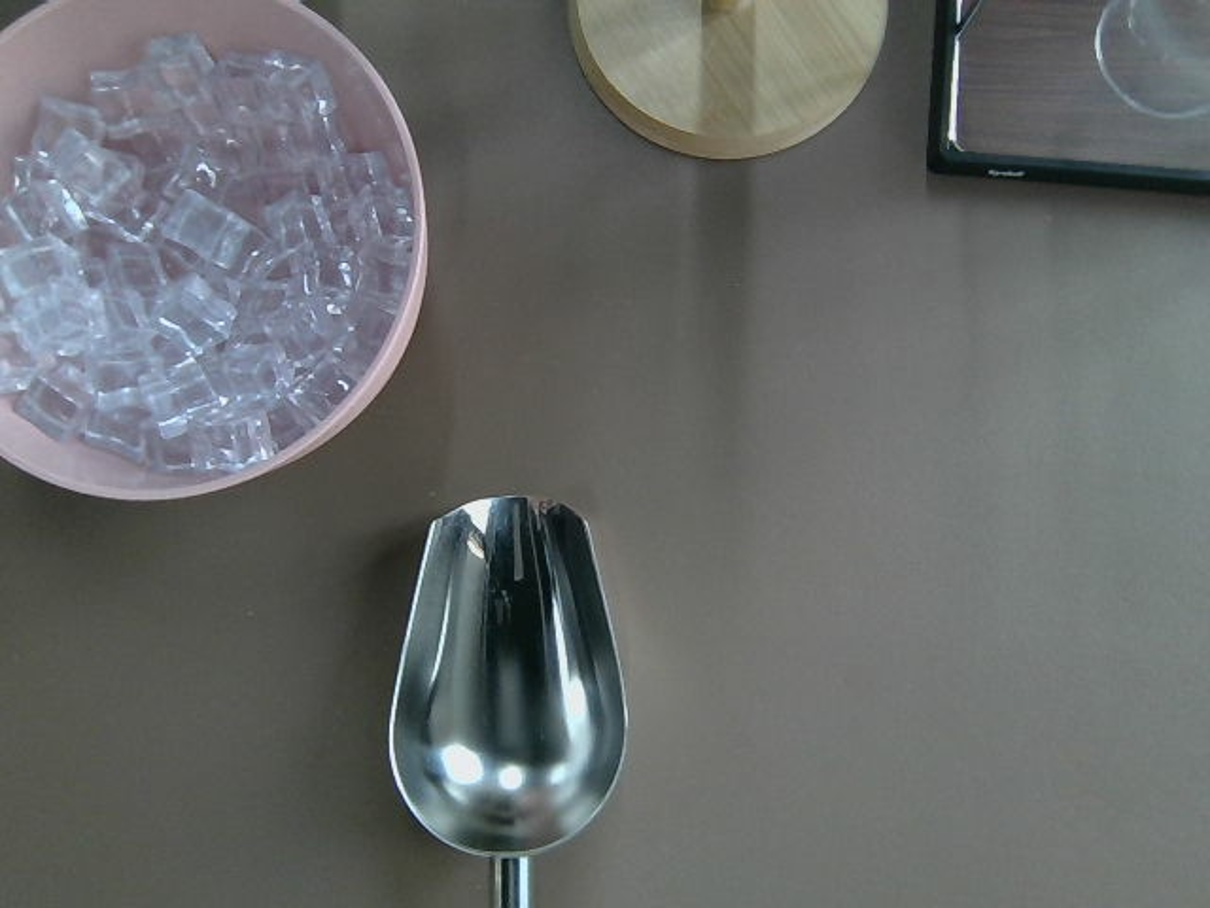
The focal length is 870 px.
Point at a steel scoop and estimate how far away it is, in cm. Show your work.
Pixel: (507, 683)
Opposite edges: (393, 692), (627, 711)
Apparent span = √((627 − 393)² + (711 − 692)²) = 235 px
True span ≈ 9.7 cm
Depth = focal length × true span / apparent span = 870 × 9.7 / 235 = 35.9 cm
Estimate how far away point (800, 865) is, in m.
0.384
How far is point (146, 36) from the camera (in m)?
0.354
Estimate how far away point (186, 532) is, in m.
0.406
